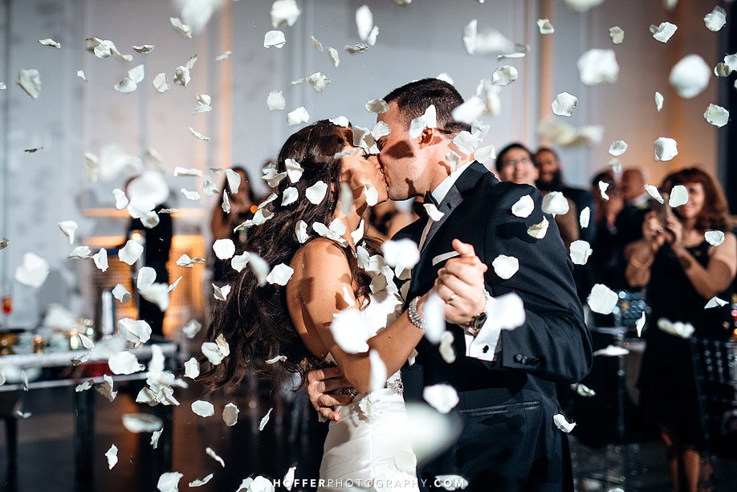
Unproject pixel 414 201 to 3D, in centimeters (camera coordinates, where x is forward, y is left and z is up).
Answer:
(188, -13, 13)

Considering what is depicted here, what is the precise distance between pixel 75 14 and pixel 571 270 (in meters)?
5.32

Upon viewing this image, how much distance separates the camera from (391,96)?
1695 millimetres

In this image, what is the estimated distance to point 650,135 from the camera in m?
6.83

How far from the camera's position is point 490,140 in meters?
5.55

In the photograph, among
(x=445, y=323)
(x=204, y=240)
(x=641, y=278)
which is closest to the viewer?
(x=445, y=323)

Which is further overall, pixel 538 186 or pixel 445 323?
pixel 538 186

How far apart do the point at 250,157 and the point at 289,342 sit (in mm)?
4070

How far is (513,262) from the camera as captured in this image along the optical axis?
1.33 metres

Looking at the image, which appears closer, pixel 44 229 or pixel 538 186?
pixel 538 186

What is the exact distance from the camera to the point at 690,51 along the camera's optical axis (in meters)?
6.38

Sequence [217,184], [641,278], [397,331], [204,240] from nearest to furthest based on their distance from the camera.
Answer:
[397,331] → [641,278] → [217,184] → [204,240]

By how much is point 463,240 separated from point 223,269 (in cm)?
91

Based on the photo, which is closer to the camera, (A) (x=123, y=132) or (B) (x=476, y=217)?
(B) (x=476, y=217)

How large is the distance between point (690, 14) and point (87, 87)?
5551 mm

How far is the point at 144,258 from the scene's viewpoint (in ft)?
13.9

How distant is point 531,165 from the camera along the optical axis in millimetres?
3670

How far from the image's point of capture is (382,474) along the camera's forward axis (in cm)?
168

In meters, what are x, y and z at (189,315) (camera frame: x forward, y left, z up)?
(5.60, 1.50, -0.59)

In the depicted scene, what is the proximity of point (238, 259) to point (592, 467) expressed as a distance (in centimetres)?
284

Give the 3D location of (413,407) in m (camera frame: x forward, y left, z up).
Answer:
(1.56, -0.10, -0.38)

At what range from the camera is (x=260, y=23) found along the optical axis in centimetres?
170

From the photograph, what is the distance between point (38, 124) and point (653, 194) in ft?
17.4
